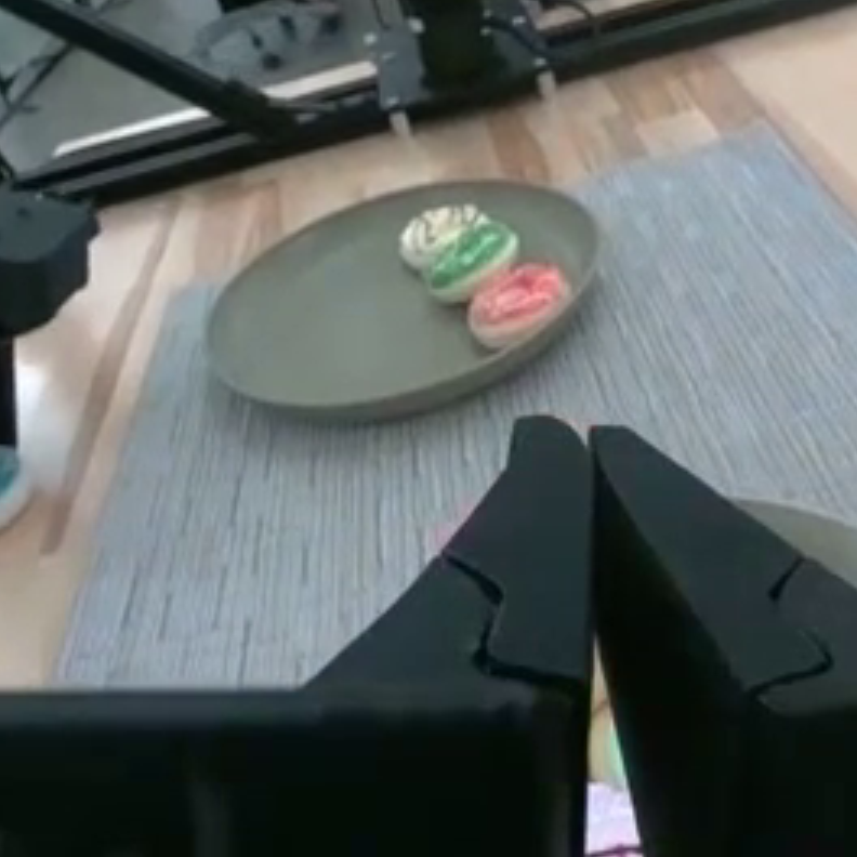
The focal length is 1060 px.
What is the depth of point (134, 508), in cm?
44.5
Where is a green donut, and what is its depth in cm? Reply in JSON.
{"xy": [485, 254], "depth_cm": 50.6}
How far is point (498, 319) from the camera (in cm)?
46.2
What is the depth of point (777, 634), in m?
0.06
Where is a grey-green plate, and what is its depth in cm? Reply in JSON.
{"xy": [339, 345], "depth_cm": 50.6}
